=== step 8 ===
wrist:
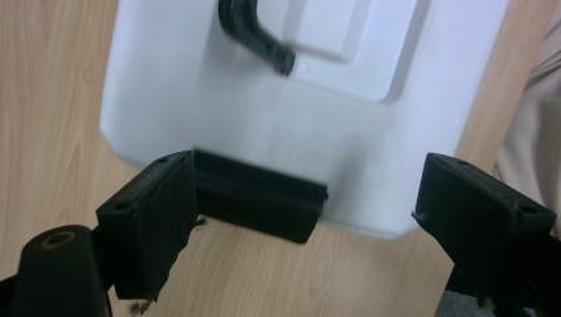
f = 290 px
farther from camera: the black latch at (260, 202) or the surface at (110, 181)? The surface at (110, 181)
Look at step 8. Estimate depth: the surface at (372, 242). 11.3 inches
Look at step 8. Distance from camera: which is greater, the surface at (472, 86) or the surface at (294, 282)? The surface at (294, 282)
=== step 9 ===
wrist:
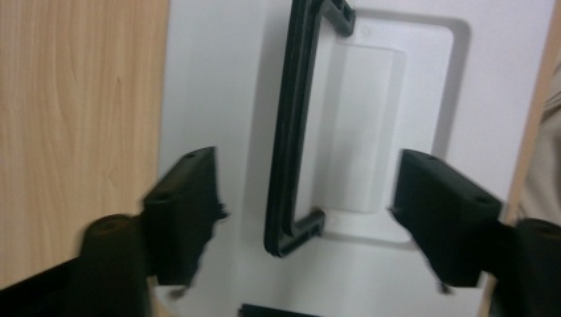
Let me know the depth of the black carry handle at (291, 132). 4.2 inches
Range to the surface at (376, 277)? 5.7 inches
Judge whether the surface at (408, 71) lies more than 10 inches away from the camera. No
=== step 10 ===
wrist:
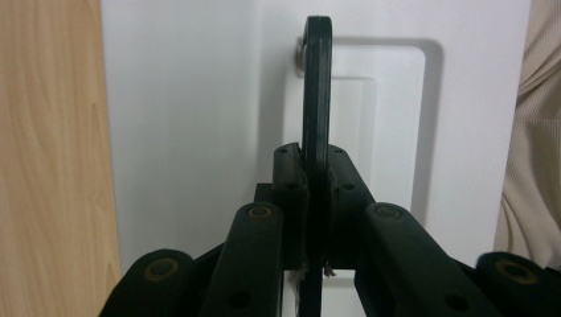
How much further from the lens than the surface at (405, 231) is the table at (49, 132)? 9.1 inches
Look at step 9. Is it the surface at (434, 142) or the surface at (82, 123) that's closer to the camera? The surface at (434, 142)
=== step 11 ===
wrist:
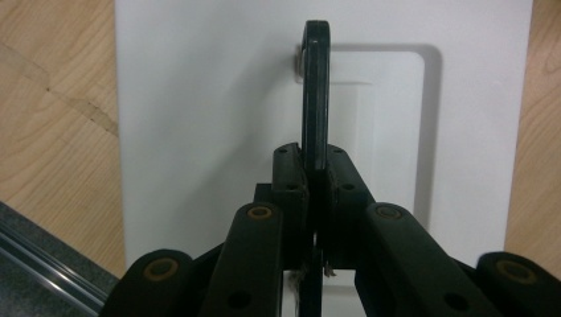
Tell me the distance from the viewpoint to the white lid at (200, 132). 6.8 inches
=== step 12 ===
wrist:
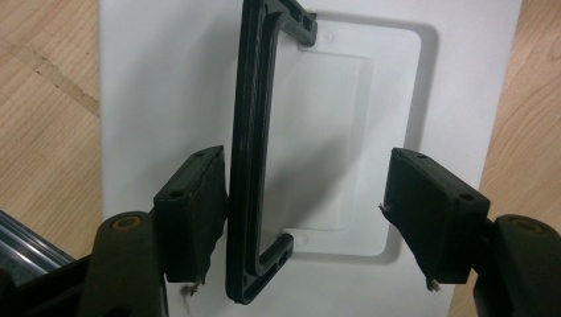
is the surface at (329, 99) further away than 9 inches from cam No
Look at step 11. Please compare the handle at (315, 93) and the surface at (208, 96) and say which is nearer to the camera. The handle at (315, 93)
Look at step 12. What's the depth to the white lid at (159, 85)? 5.3 inches
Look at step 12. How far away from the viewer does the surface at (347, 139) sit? 5.5 inches
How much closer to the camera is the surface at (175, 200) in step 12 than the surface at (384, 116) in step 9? 2.8 inches
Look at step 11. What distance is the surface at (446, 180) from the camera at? 6.8 inches
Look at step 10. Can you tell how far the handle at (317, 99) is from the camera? 3.4 inches
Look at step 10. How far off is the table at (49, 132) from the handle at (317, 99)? 13.0 inches
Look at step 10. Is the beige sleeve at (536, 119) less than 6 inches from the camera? No
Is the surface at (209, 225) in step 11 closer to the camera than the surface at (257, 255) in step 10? No
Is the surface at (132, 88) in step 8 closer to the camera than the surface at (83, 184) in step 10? Yes
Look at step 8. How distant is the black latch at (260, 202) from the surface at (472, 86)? 4.5 inches
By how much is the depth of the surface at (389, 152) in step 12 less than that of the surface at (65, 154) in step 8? 6.6 inches
